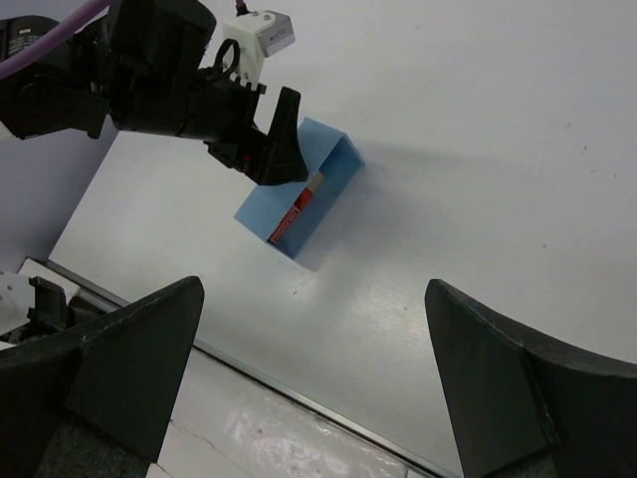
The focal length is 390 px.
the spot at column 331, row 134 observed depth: 48.4 centimetres.
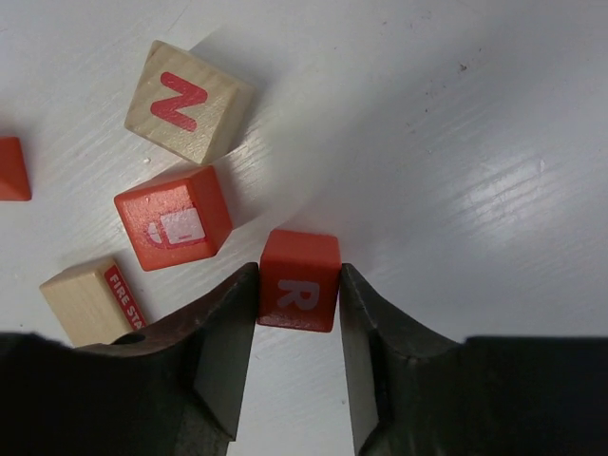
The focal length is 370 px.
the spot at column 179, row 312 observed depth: 9.4 centimetres.
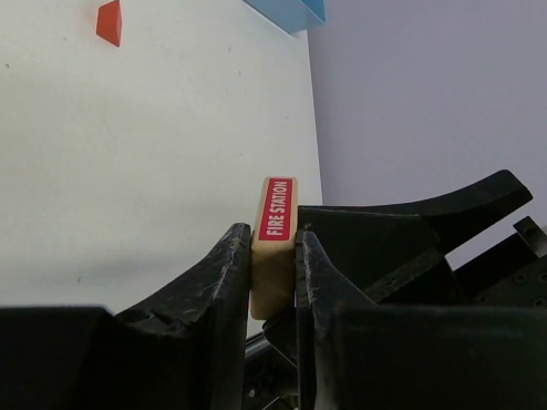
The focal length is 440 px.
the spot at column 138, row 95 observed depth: 45.2 centimetres.
